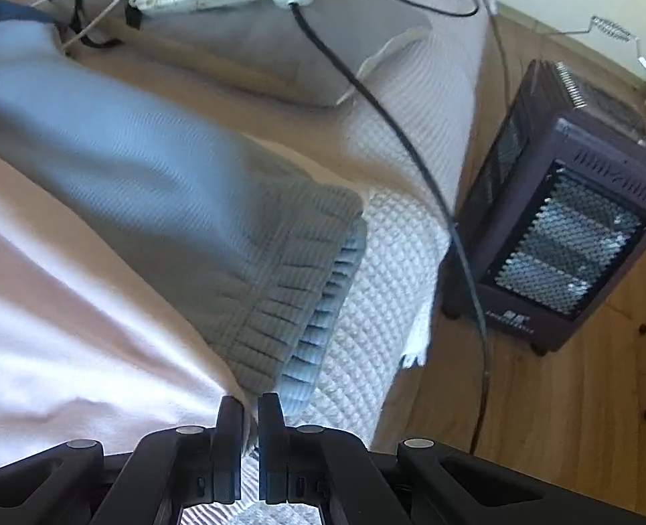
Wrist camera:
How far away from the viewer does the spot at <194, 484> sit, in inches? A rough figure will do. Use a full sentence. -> The spot at <194, 484> has a depth from the camera of 3 in.
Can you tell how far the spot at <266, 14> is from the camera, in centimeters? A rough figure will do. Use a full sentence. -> Looking through the camera, the spot at <266, 14> is about 41 cm away.
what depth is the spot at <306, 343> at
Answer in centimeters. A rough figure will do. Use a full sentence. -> The spot at <306, 343> sits 20 cm from the camera.
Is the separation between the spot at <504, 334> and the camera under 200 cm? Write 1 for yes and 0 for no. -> 1
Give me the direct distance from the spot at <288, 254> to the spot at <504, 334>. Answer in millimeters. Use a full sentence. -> distance from the spot at <288, 254> to the spot at <504, 334> is roughly 761 mm
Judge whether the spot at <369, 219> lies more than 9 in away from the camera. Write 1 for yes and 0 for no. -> 1
